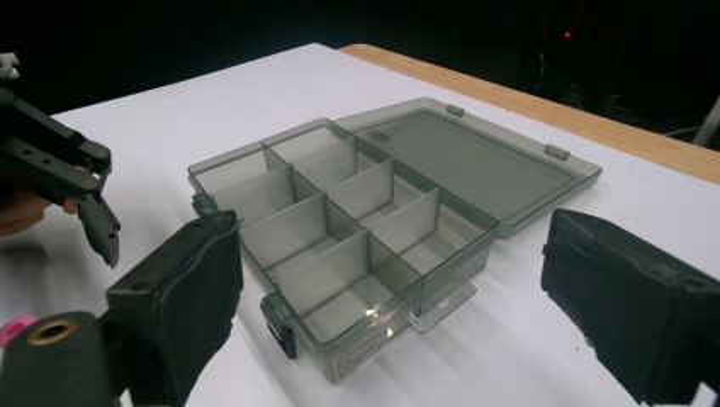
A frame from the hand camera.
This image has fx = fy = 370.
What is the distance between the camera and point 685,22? 132.2 cm.
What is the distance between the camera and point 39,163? 20.0 cm.
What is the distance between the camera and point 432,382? 19.2 cm.
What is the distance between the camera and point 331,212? 25.4 cm.
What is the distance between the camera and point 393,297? 18.4 cm.
